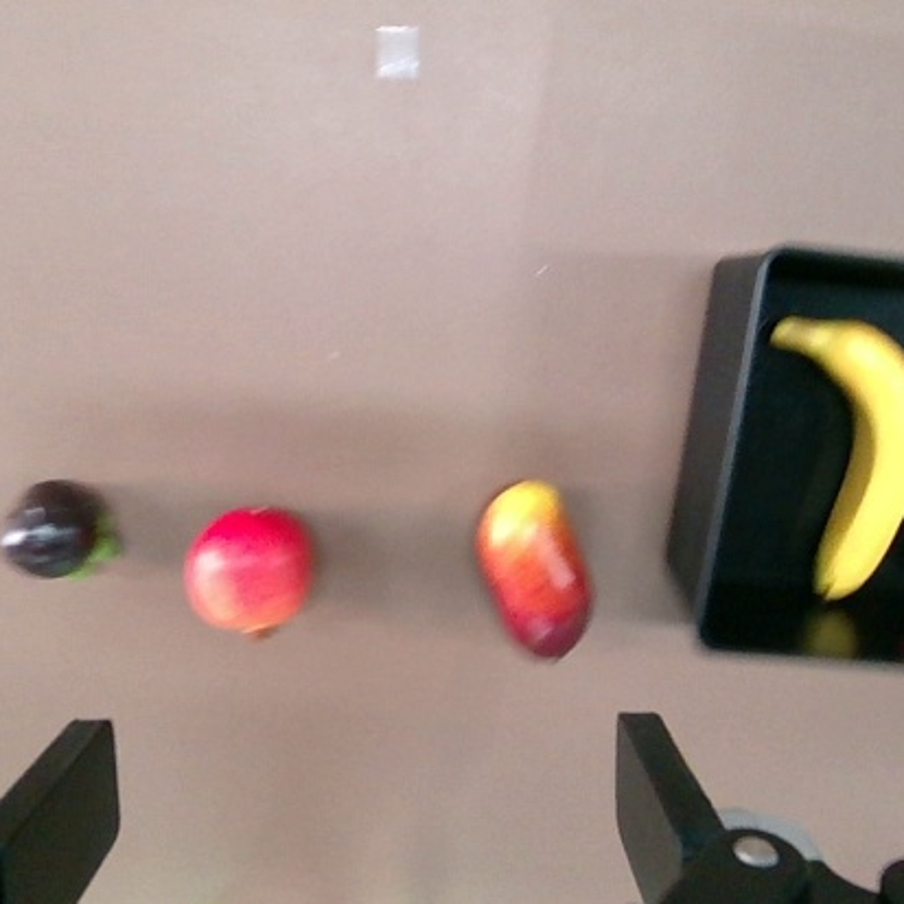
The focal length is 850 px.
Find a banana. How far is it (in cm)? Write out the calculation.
Location: (872, 371)
Opposite edges: (839, 319), (881, 556)
Size in pixels = √((881 - 839)² + (556 - 319)²) = 241 px
Real size ≈ 15.8 cm
Distance from the camera = focal length × real size / size in pixels = 850 × 15.8 / 241 = 55.7 cm
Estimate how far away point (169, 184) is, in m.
0.530
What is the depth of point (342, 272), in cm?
54.4
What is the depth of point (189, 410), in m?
0.564
